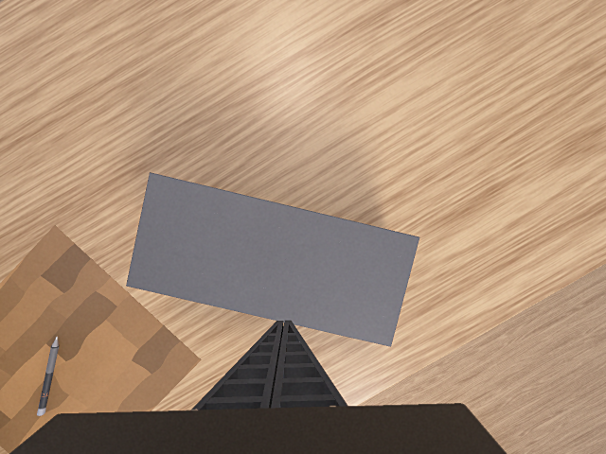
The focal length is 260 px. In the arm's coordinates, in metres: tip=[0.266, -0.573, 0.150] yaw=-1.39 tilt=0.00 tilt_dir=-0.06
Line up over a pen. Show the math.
Pen: pixel (48, 377)
Where the gripper would land: (290, 285)
Gap right in the picture ~ -0.305 m
Gap up in the picture ~ -0.133 m
Picture right, in the arm's axes = (cos(yaw), sin(yaw)) = (cos(-1.39), sin(-1.39)) = (0.180, -0.984)
Picture up, in the arm's axes = (-sin(yaw), cos(yaw)) = (0.984, 0.180)
Move = gap right * picture right + gap up * picture up = -0.305 * (0.180, -0.984) + (-0.133) * (0.984, 0.180) = (-0.186, 0.276) m
Target = tip + move = (0.266, -0.573) + (-0.186, 0.276) = (0.080, -0.297) m
Length of the move = sqrt((-0.186)**2 + 0.276**2) = 0.333 m
Already lined up (within 0.02 m)? 0.333 >= 0.02, so no
